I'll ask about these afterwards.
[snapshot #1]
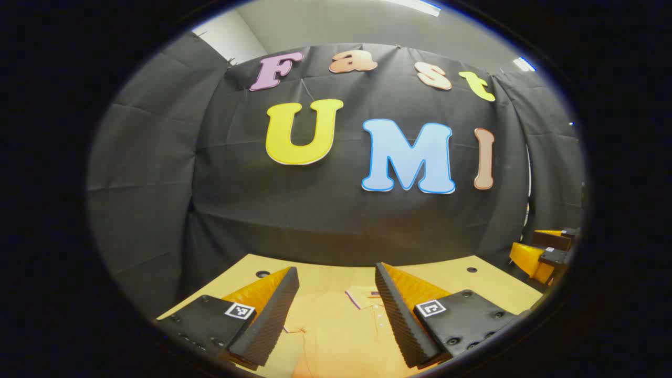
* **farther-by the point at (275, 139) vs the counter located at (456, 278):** 21.4 centimeters
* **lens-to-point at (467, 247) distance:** 63.5 centimeters
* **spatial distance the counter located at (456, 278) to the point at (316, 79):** 129.4 centimeters
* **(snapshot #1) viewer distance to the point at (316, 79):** 71.9 centimeters
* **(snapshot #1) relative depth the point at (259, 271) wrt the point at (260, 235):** -12.8 centimeters
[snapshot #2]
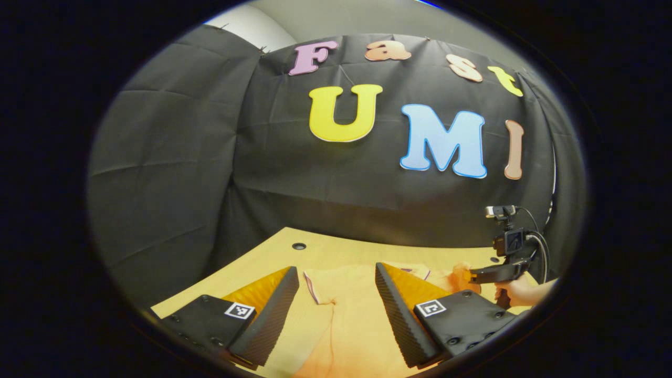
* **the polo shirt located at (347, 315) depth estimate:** 30.1 centimeters
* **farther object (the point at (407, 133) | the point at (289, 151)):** the point at (289, 151)
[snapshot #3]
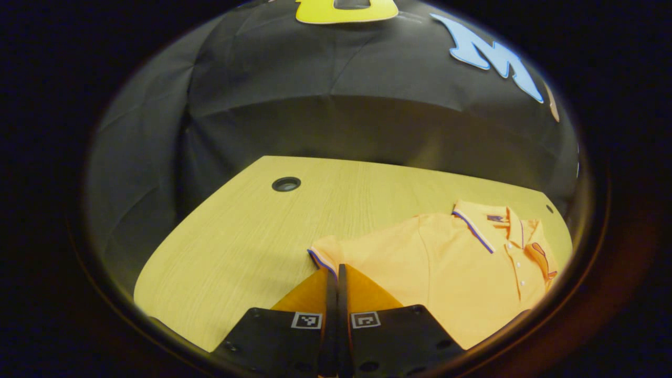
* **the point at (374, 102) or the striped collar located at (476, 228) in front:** the striped collar located at (476, 228)
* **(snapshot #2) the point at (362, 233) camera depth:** 73.3 centimeters
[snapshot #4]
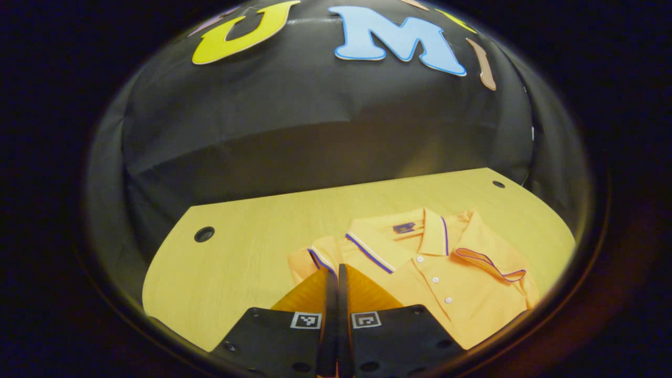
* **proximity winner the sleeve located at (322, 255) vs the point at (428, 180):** the sleeve located at (322, 255)
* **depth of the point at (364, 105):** 33.9 centimeters
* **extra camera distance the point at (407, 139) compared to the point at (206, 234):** 12.6 centimeters
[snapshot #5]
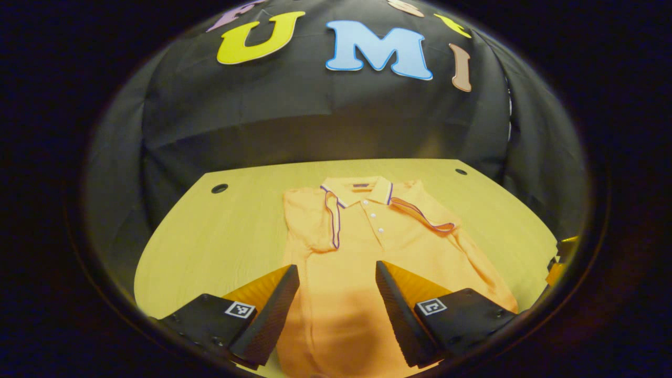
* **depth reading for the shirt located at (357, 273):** 21.5 centimeters
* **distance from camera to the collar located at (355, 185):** 42.5 centimeters
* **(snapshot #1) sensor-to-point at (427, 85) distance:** 61.7 centimeters
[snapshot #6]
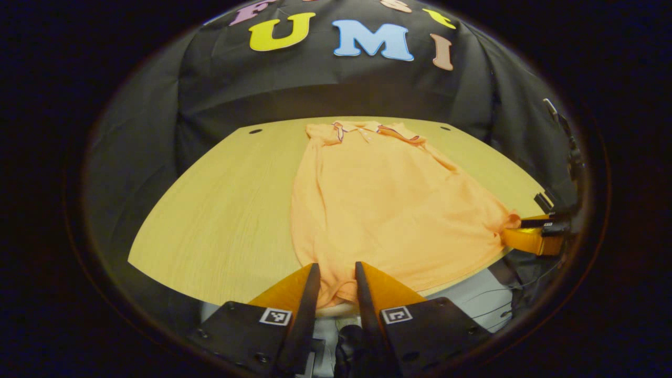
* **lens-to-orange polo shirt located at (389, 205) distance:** 24.0 centimeters
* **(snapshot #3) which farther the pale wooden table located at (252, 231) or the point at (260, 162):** the point at (260, 162)
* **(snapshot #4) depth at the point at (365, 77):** 30.3 centimeters
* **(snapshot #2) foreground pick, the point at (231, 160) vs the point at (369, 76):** the point at (369, 76)
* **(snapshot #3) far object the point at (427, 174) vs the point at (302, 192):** the point at (427, 174)
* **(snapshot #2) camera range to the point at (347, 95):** 70.7 centimeters
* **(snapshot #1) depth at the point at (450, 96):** 60.0 centimeters
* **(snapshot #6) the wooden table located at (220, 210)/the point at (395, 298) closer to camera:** the point at (395, 298)
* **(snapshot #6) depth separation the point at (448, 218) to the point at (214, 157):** 21.8 centimeters
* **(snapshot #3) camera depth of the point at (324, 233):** 19.7 centimeters
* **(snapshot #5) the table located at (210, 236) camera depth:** 25.5 centimeters
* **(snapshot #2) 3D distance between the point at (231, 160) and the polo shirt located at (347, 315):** 110.0 centimeters
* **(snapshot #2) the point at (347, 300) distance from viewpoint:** 35.9 centimeters
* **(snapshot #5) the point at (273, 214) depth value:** 33.2 centimeters
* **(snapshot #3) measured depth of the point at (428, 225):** 21.1 centimeters
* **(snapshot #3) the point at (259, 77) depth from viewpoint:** 30.9 centimeters
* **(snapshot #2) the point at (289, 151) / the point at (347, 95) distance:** 44.2 centimeters
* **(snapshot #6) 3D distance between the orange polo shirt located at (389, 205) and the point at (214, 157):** 52.3 centimeters
